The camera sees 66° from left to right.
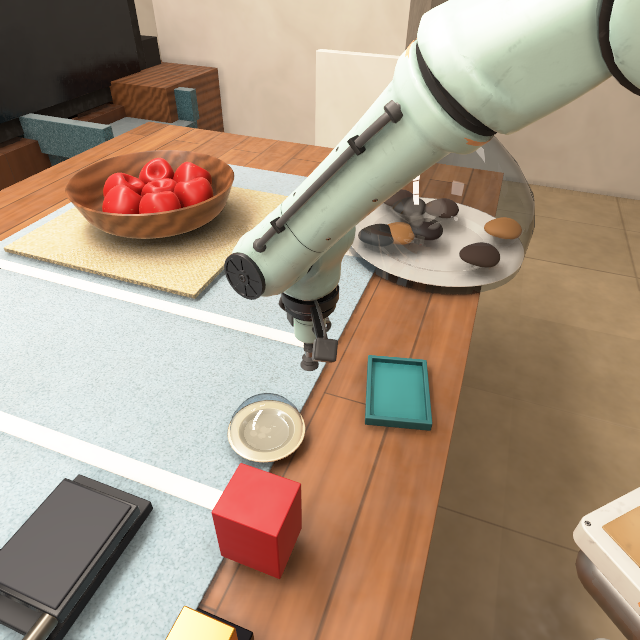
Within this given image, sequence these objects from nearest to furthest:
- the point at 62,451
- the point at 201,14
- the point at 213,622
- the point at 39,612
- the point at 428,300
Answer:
the point at 213,622 < the point at 39,612 < the point at 62,451 < the point at 428,300 < the point at 201,14

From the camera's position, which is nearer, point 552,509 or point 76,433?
point 76,433

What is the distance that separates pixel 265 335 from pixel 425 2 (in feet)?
8.909

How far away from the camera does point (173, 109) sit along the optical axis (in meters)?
2.712

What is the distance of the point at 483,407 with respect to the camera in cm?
181.6

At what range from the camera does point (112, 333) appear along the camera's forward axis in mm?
948

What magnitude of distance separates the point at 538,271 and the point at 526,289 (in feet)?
0.667

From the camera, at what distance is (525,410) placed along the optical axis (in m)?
1.808

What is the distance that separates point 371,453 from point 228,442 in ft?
0.719

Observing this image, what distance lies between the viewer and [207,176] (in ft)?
4.240

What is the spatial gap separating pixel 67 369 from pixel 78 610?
432 mm

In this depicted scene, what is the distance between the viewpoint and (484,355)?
6.693ft

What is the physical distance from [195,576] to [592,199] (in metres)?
3.492

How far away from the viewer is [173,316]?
993mm

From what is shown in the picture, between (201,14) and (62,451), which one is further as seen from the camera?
(201,14)

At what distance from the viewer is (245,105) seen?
3.097 meters

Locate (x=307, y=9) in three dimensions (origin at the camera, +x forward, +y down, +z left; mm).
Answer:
(2653, -1677, 68)

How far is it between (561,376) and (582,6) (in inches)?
76.60

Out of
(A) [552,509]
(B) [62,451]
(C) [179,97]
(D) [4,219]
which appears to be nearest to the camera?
(B) [62,451]

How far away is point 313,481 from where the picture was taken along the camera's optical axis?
27.91 inches

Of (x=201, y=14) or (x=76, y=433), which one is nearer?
(x=76, y=433)

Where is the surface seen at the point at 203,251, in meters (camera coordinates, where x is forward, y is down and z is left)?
(1.161, -0.162, 0.275)

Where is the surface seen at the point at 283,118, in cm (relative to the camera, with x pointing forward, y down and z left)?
(305.9, -125.5, 22.7)
